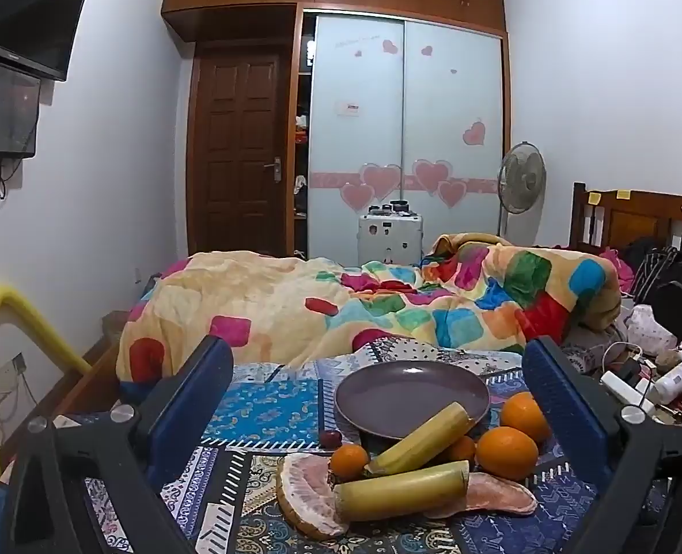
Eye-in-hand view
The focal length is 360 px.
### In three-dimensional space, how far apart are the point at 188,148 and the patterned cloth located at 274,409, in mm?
2739 mm

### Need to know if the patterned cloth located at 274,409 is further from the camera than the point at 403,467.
Yes

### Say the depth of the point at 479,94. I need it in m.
2.110 m

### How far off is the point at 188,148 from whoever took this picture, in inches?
101.9 in

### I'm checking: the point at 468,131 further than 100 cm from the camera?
Yes

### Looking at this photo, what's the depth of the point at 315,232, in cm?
227.9 cm

